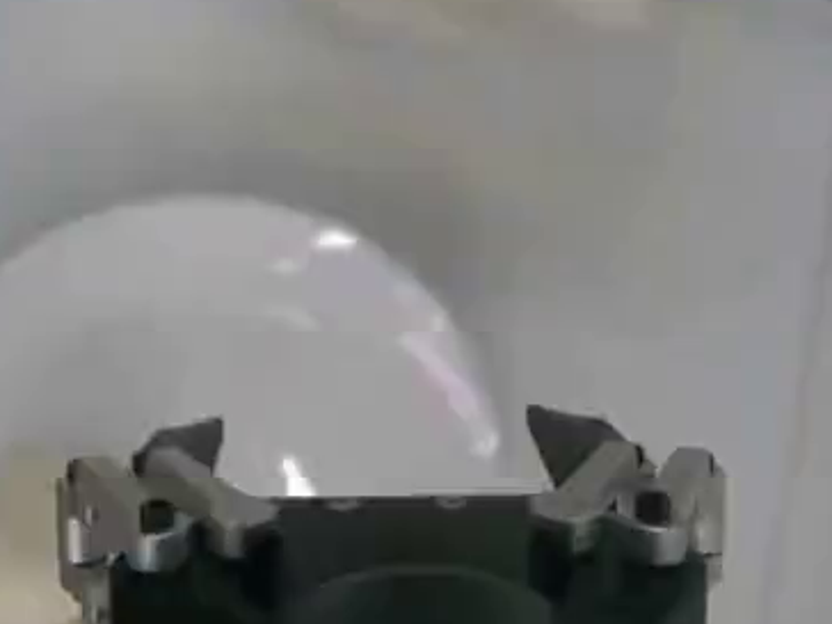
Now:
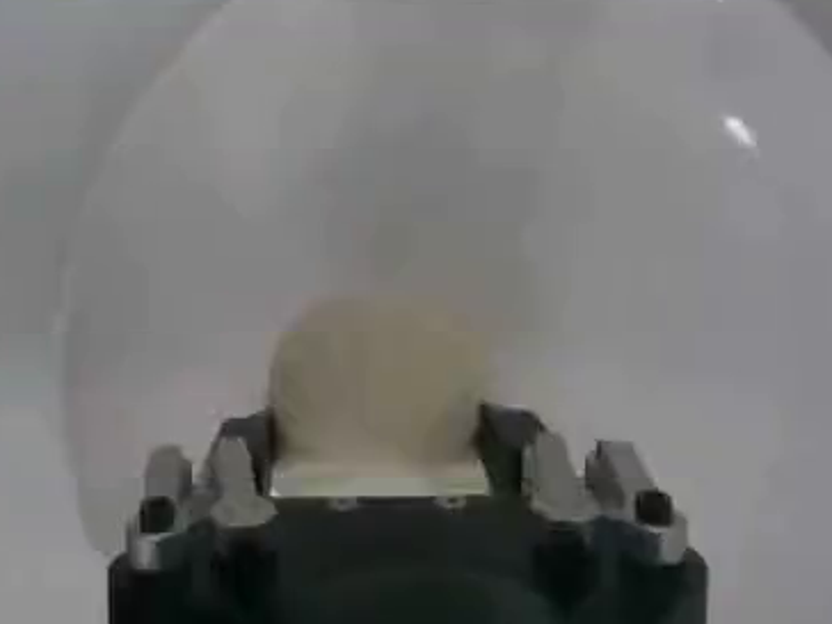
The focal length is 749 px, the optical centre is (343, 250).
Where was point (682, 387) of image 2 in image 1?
hidden
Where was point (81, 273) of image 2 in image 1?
out of view
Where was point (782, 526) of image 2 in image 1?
out of view
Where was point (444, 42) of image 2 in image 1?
[167, 284]
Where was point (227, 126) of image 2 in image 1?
out of view
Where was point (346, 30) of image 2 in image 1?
[93, 277]
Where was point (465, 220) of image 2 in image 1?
[181, 408]
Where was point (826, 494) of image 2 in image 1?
hidden
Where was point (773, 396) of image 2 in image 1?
hidden
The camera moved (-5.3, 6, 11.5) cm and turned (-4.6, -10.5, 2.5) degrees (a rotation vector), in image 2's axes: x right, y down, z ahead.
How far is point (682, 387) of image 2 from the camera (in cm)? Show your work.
Match in image 1: hidden, so can't triangulate
Depth by eye ≈ 28.2 cm
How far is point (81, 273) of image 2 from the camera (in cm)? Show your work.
Match in image 1: out of view, so can't triangulate
Depth by eye ≈ 24.0 cm
